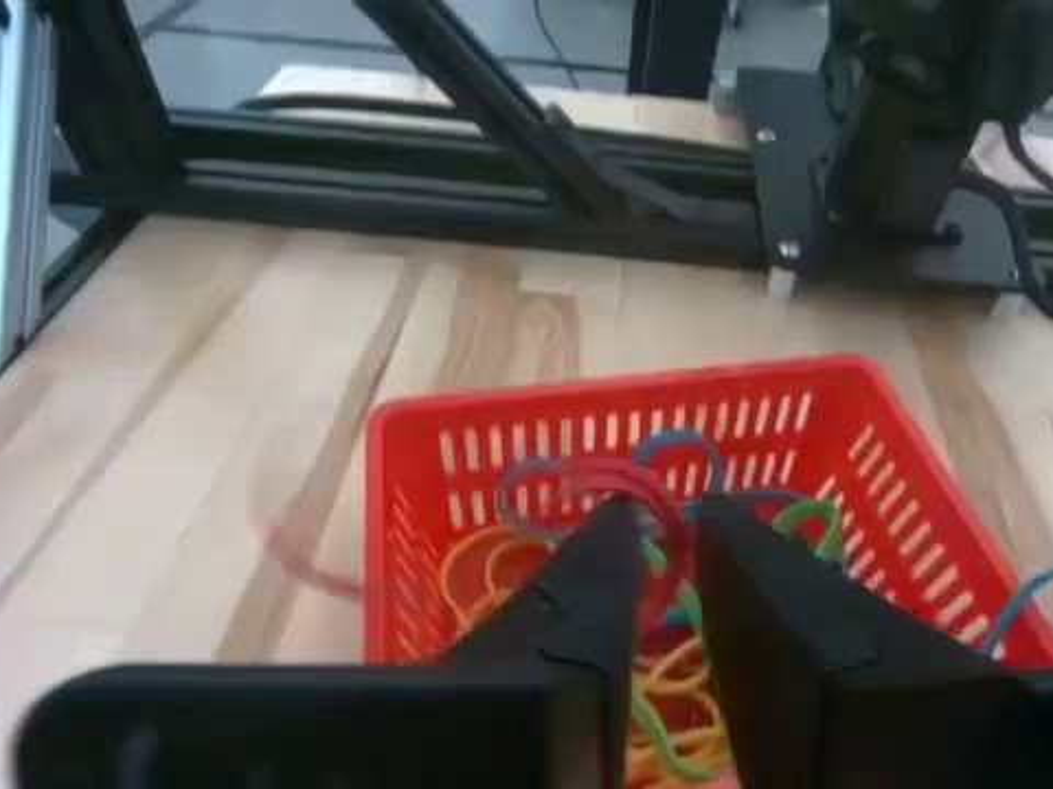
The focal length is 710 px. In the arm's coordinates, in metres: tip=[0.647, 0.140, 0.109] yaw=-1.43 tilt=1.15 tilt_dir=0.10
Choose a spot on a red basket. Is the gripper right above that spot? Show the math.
Red basket: pixel (926, 538)
Spot straight below the gripper: (603, 770)
Offset right in the image ≈ 0.084 m
Offset up in the image ≈ 0.047 m
Image right, in the arm's axes = (cos(yaw), sin(yaw)) = (cos(-1.43), sin(-1.43)) = (0.140, -0.990)
Image up, in the arm's axes = (-sin(yaw), cos(yaw)) = (0.990, 0.140)
Move = offset right · image right + offset up · image up = 0.084 · (0.140, -0.990) + 0.047 · (0.990, 0.140) = (0.058, -0.077) m
Goal = tip + move = (0.647, 0.140) + (0.058, -0.077) = (0.705, 0.063) m
Distance to move = √(0.058² + (-0.077)²) = 0.096 m
Lined up (within 0.02 m)? 0.096 ≥ 0.02, so no
